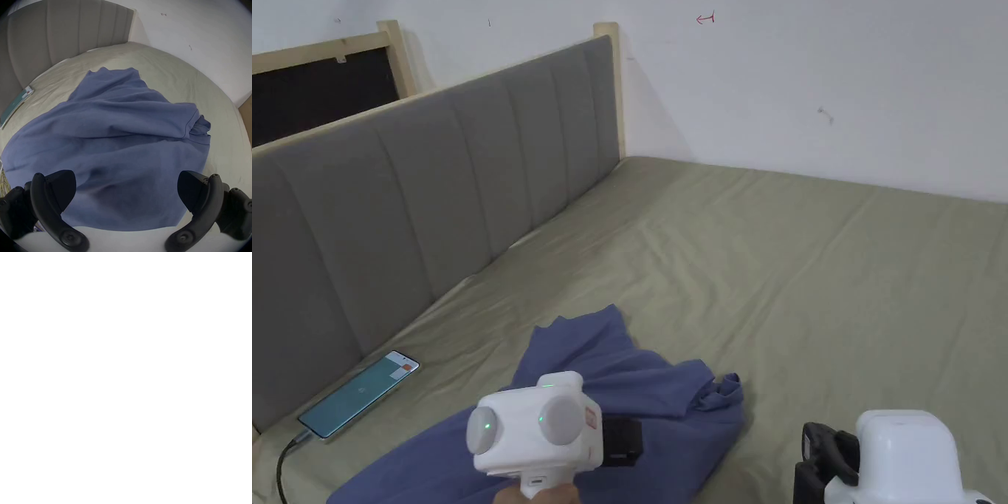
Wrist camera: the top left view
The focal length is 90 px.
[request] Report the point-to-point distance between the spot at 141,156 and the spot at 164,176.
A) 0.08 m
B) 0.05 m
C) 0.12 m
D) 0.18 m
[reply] B
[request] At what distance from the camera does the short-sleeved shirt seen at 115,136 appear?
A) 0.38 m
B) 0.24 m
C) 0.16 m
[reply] C
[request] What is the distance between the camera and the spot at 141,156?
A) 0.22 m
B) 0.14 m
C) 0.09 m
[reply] B
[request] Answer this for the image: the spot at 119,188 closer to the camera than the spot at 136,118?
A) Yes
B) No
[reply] A
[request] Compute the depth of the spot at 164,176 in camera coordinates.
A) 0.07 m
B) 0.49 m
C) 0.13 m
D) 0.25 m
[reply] C
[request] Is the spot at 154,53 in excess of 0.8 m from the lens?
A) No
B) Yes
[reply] A
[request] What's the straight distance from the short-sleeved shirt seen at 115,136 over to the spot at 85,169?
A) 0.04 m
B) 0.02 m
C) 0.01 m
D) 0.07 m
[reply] D
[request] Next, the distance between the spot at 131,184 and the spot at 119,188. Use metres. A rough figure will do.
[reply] 0.02 m.
